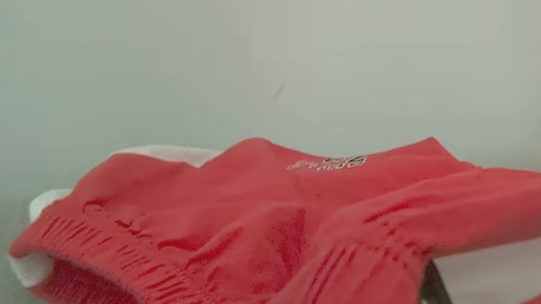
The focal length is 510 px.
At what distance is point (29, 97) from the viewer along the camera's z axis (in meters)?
0.402

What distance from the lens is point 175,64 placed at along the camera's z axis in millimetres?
425

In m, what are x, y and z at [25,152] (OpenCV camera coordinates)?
(-0.173, 0.003, 0.414)

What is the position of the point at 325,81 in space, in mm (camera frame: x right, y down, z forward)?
(51, -63, 474)

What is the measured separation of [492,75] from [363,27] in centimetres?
17.5

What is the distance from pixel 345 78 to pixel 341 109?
0.029 m

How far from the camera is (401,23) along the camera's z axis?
0.477 m

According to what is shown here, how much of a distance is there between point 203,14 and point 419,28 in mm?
197

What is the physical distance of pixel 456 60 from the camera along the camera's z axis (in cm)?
51.4

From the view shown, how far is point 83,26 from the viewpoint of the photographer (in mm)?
395

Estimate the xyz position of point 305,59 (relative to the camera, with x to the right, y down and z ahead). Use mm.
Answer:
(33, -78, 460)

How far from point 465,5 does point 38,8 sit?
13.89 inches

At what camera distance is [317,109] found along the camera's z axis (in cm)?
48.4

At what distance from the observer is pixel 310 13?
0.444m

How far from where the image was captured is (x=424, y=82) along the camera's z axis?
513mm

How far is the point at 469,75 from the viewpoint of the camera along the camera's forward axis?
528 mm

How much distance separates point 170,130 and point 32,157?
9.9 cm
